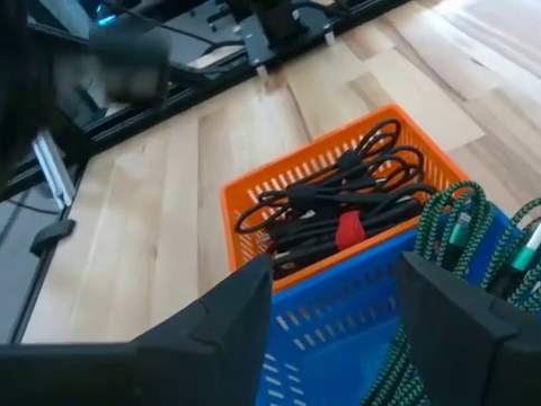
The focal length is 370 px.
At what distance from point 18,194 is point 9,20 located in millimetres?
546

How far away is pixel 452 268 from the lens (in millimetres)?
174

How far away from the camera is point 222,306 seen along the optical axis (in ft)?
0.231

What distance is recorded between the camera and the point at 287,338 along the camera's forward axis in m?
0.217

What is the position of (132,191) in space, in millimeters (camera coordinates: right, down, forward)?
(-171, -15, 473)

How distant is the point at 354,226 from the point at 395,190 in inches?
1.61

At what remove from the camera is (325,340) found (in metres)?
0.226

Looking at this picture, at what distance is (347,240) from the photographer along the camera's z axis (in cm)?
22.5

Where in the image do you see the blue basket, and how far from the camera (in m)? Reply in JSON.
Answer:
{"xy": [328, 327], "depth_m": 0.221}

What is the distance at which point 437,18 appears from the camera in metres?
0.440

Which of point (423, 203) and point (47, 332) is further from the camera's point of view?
point (47, 332)

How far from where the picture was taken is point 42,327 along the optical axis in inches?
14.59

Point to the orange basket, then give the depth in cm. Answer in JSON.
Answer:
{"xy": [282, 169], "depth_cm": 29.1}

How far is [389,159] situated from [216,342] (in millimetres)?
214

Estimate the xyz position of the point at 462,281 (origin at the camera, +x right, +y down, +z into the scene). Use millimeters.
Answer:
(45, 18, 82)

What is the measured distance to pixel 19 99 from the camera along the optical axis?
0.551 ft

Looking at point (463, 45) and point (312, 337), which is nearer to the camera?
point (312, 337)

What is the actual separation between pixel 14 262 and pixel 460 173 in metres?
0.517
